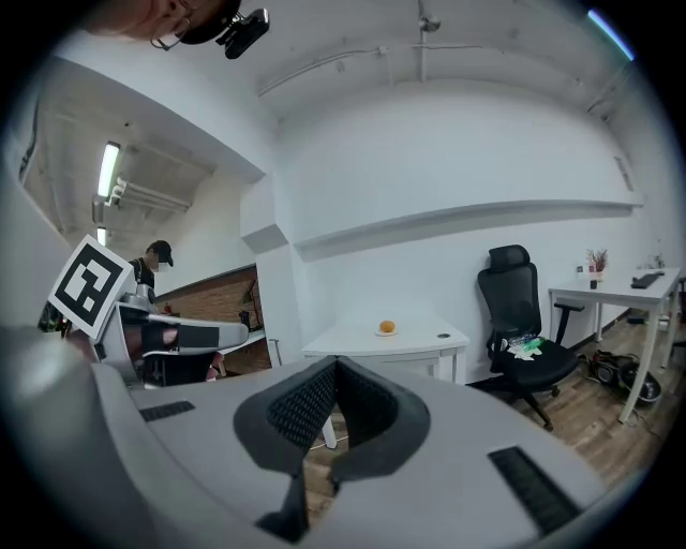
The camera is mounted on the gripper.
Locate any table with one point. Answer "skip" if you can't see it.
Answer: (391,346)
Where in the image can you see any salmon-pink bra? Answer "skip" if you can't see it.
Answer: skip
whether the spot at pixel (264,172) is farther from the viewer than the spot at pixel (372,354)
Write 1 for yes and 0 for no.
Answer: 1
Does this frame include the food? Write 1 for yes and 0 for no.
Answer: 1
